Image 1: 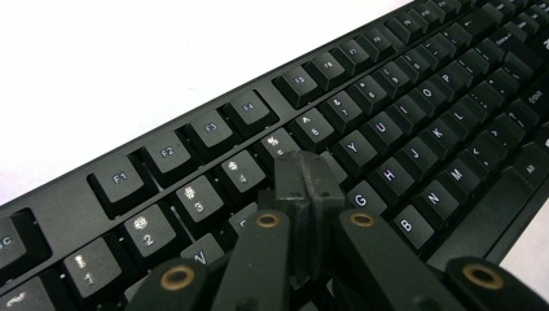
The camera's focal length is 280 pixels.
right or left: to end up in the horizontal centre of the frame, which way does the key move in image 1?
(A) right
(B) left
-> A
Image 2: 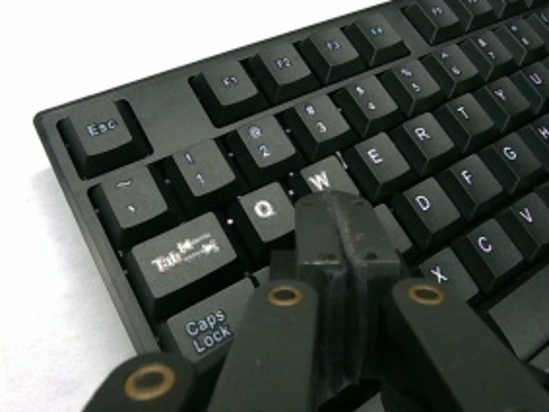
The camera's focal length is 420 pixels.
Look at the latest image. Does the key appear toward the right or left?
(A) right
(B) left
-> B
